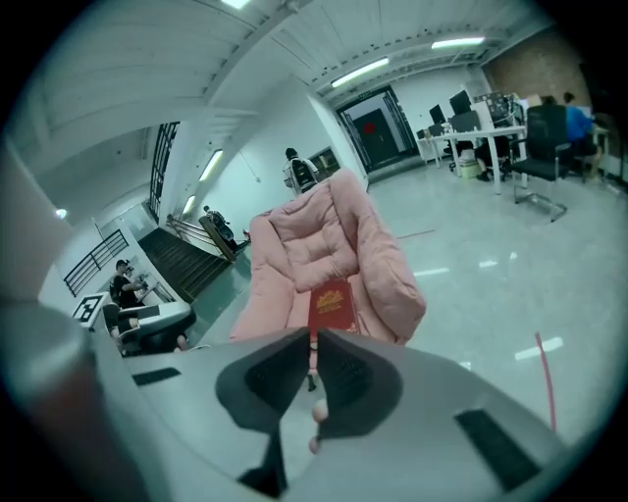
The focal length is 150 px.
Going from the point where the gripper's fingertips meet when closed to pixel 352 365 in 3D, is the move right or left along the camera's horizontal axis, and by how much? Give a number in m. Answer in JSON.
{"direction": "right", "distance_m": 0.027}

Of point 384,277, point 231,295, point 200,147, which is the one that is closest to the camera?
point 384,277

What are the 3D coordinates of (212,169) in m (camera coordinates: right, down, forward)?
(-2.858, -2.371, 3.283)

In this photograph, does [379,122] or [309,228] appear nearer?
[309,228]

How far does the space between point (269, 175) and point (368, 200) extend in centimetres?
310.7

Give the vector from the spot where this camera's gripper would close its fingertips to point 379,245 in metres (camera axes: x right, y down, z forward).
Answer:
(0.207, -0.081, 0.339)

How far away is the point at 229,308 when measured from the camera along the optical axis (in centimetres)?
143.7

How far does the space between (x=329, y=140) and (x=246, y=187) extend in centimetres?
228.5

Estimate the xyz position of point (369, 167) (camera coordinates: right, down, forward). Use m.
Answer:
(1.676, -2.733, 4.089)

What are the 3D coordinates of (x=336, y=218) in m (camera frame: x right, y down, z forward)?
(0.099, -0.178, 0.707)

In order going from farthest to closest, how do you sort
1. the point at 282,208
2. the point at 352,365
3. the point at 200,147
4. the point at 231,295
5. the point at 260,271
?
1. the point at 200,147
2. the point at 231,295
3. the point at 282,208
4. the point at 260,271
5. the point at 352,365

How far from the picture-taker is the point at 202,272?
2.92 meters

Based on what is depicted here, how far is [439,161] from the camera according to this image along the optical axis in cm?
281.9

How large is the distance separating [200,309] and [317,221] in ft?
7.57

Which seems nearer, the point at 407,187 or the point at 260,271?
the point at 260,271

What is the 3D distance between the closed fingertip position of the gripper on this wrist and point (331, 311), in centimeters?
41.0

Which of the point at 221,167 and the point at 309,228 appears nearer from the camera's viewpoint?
the point at 309,228

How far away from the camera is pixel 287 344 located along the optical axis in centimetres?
8.0

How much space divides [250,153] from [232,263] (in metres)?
2.53

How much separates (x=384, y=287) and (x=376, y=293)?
32 mm

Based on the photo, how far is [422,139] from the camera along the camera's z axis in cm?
262.1

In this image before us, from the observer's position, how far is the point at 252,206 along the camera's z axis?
3.62 m

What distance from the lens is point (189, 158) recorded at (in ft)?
7.50

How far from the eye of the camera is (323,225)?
0.73 meters

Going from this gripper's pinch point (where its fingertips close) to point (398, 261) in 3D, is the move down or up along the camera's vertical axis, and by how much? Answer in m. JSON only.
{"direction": "up", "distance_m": 0.035}

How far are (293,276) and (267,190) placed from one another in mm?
3108

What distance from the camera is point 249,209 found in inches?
145.59
